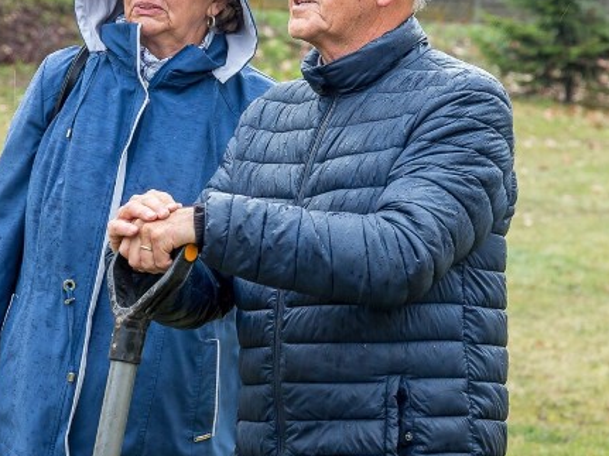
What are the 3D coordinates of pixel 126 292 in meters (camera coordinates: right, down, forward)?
(-0.36, 0.13, 2.73)

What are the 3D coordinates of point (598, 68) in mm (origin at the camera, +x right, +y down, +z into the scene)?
(4142, -2254, 19401)

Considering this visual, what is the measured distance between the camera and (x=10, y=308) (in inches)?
132

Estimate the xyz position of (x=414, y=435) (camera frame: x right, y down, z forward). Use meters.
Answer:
(0.20, 0.38, 2.55)

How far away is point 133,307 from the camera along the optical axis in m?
2.66

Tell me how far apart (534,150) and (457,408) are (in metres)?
13.8

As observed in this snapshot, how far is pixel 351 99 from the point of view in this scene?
9.04ft

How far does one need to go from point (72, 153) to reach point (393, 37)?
3.05 feet

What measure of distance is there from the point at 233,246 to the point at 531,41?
57.1 ft

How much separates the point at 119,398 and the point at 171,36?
1117 mm

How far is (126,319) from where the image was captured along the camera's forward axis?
2673 mm

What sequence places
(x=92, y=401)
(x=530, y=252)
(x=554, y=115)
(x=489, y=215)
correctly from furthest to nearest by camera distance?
(x=554, y=115)
(x=530, y=252)
(x=92, y=401)
(x=489, y=215)

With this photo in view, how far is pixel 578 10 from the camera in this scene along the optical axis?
1909cm

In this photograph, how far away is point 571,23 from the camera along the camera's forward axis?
1902cm

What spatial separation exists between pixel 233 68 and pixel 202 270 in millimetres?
765

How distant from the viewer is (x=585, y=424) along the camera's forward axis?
23.4 ft

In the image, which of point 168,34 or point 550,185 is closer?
point 168,34

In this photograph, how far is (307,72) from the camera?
2.78m

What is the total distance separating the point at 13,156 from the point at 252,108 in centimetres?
71

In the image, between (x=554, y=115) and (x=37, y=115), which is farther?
(x=554, y=115)

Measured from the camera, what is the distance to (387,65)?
2734 mm

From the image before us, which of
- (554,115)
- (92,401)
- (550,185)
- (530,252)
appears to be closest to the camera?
(92,401)

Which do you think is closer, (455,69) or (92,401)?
(455,69)
